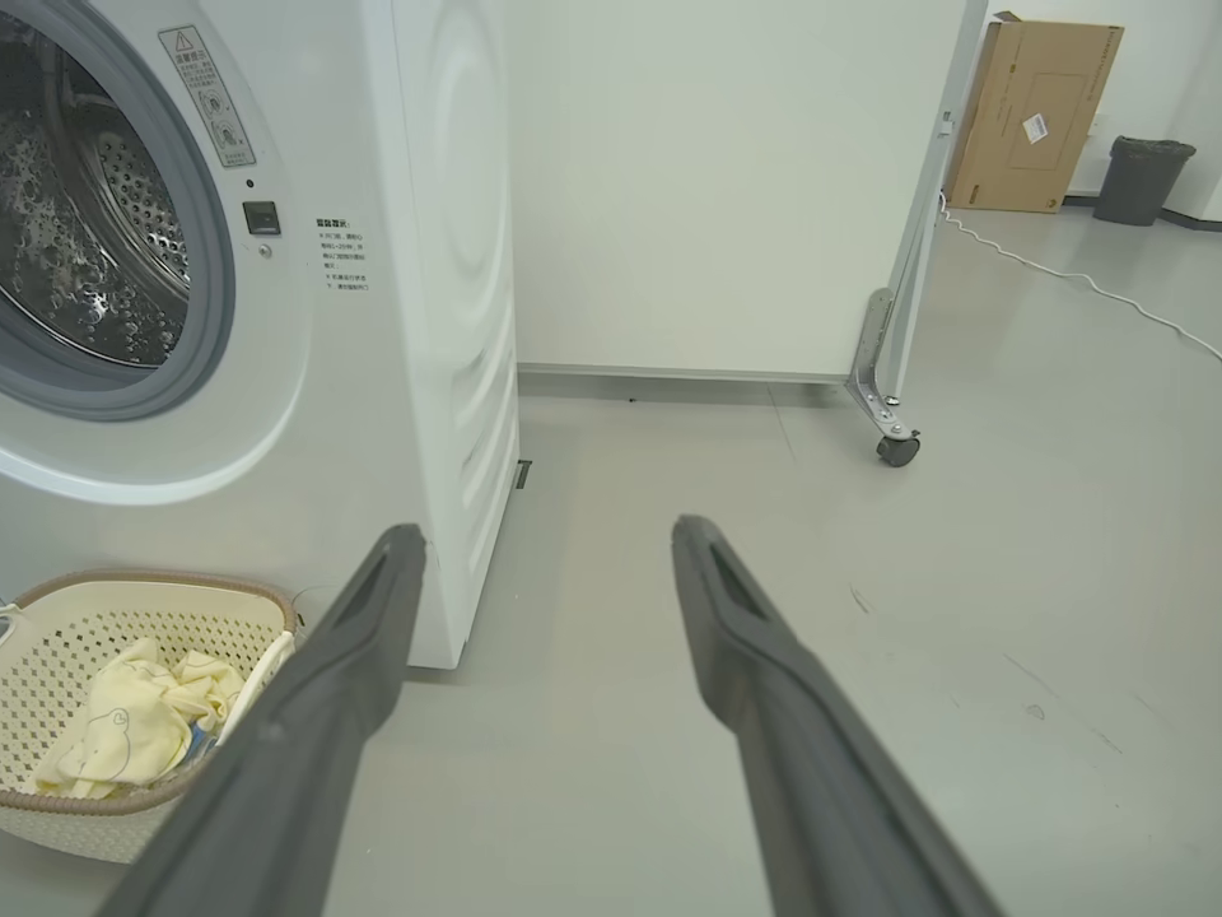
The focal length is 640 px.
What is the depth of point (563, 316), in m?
1.091
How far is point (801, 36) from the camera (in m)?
0.855
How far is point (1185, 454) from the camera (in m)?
1.026
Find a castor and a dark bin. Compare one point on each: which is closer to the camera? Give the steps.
Castor: at (895, 447), depth ≈ 99.3 cm
Dark bin: at (1138, 178), depth ≈ 242.5 cm
Compare the depths: 99.3 < 242.5
Answer: castor
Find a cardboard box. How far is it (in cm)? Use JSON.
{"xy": [1035, 113], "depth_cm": 241.5}
